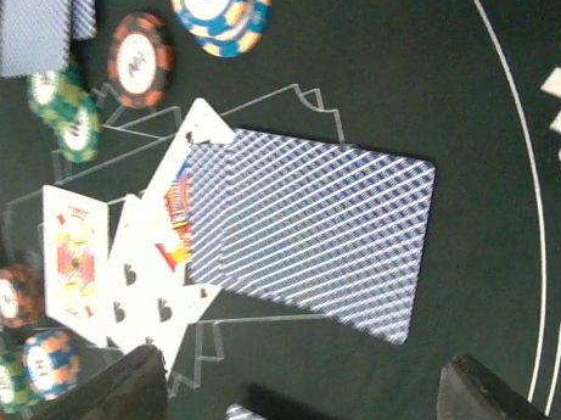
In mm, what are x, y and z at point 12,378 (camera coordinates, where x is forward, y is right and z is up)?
(320, -176, -111)

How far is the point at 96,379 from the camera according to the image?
73 millimetres

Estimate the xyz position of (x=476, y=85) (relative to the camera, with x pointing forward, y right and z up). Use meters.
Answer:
(0.136, 0.057, 0.036)

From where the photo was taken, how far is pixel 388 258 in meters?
0.16

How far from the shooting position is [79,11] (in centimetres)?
24.1

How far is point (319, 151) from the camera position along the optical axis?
0.17m

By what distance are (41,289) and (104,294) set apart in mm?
71

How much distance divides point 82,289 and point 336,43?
20.8 centimetres

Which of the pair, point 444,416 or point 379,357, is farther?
point 379,357

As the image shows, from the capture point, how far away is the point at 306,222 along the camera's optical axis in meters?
0.18

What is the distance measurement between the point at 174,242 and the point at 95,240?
0.07 metres

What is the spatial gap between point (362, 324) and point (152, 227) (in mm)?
117

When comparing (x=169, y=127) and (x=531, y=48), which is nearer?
(x=531, y=48)

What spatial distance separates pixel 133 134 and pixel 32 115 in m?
0.10

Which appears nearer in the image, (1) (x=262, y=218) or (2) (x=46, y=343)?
(1) (x=262, y=218)

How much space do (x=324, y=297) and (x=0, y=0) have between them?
0.28 metres

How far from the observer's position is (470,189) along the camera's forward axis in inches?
5.54

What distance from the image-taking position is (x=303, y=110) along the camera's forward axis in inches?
6.85

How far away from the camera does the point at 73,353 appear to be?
11.69 inches

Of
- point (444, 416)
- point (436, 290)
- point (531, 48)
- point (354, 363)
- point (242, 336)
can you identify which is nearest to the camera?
point (444, 416)

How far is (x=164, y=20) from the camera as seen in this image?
212 millimetres

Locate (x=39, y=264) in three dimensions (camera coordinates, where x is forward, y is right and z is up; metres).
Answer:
(0.312, -0.155, -0.035)

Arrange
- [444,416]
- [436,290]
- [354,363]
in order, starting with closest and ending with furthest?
[444,416] < [436,290] < [354,363]
